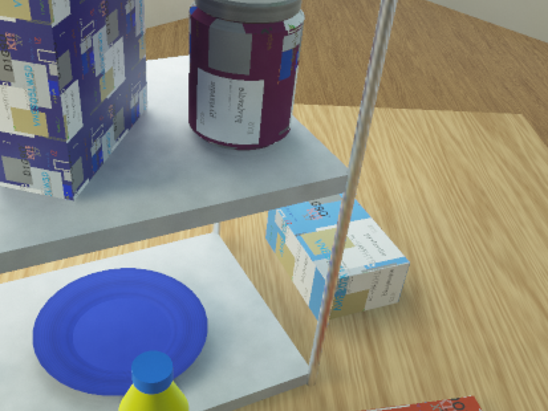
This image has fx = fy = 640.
distance the box at pixel column 361, row 264 to point column 69, row 381 = 34.3 cm
depth of the box at pixel column 361, row 264 = 73.7 cm
point column 236, row 345 observed depth = 68.3 cm
